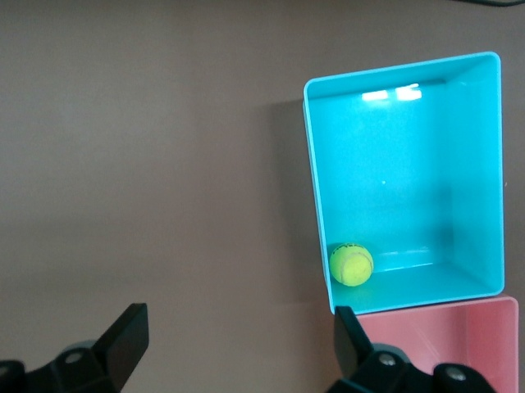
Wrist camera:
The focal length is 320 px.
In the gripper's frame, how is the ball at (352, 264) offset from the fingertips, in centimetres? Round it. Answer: Move 14 cm to the right, 7 cm down and 30 cm forward.
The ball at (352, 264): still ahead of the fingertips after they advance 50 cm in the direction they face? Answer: no
